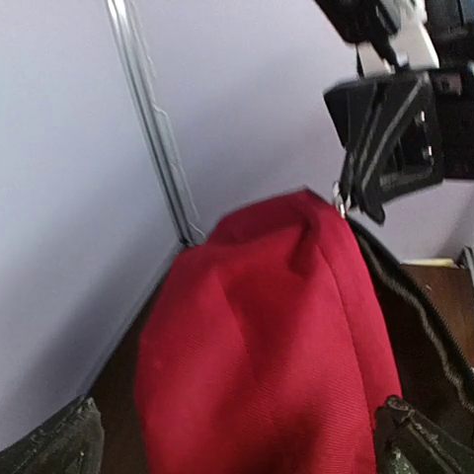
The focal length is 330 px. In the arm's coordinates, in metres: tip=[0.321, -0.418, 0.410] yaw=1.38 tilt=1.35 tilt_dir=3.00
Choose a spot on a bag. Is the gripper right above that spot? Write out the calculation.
Bag: at (295, 355)
Where the gripper would land: (252, 446)
Error right in the image ≈ 0.020 m
Error up in the image ≈ 0.027 m
Image right, in the arm's axes = (cos(yaw), sin(yaw)) = (cos(1.38), sin(1.38)) = (0.190, 0.982)
Image up, in the arm's axes = (-sin(yaw), cos(yaw)) = (-0.982, 0.190)
Move = error right * image right + error up * image up = 0.020 * (0.190, 0.982) + 0.027 * (-0.982, 0.190) = (-0.023, 0.025) m
New position = tip + move = (0.321, -0.418) + (-0.023, 0.025) = (0.298, -0.393) m
Length of the move = sqrt((-0.023)^2 + 0.025^2) = 0.034 m
Lined up (within 0.02 m)? 0.034 >= 0.02, so no
